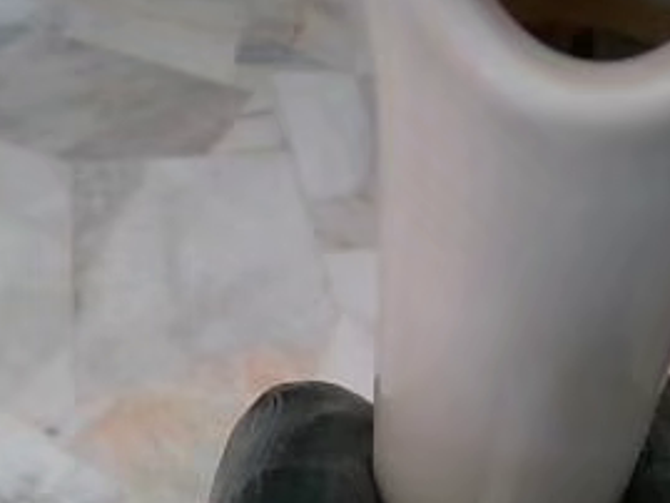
In camera coordinates, point x=145, y=382 has a depth of 43.8in.
The camera is separated from point x=307, y=329 by 47.0in.
The estimated depth of point x=227, y=392 from the camera is 43.7in.
Looking at point x=118, y=434 and point x=125, y=287, what sits nearer the lens is point x=118, y=434.
The camera's distance to point x=178, y=422 comes out to 42.1in.
The Euclidean distance from point x=125, y=287 to point x=118, y=434 measures 9.2in.
Measured from the camera, point x=6, y=305 is 47.0in away.
